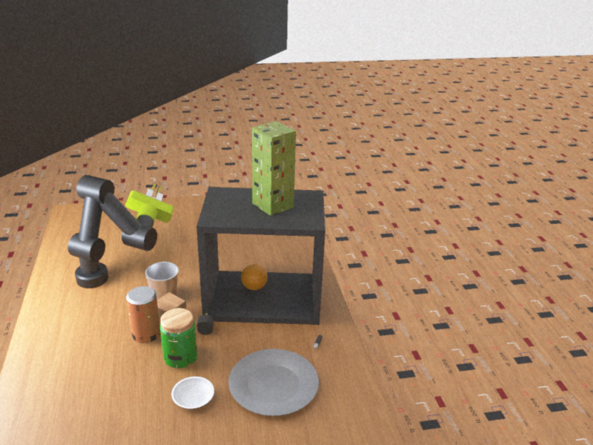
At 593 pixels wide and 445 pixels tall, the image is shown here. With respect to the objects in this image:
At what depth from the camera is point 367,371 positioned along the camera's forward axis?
134.4cm

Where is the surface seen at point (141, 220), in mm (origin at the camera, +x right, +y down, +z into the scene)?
(-412, -5, 1603)

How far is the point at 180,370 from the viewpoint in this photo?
1330 millimetres

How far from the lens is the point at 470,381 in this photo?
222.7 cm

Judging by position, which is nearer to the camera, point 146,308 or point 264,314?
point 146,308

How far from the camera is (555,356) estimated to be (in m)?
2.36

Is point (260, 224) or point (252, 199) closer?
point (260, 224)

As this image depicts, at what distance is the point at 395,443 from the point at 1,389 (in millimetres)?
824

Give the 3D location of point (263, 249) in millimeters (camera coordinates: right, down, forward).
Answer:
(-96, 79, 1755)

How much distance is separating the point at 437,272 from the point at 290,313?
59.05 inches

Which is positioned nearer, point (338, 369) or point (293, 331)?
point (338, 369)

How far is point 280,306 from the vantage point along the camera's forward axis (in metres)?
1.50

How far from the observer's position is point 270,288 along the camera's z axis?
157.0cm

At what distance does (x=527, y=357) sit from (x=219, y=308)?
4.663ft

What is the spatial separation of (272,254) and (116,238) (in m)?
0.47

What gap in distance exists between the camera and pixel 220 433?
1.19 m

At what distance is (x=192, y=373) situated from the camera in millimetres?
1323
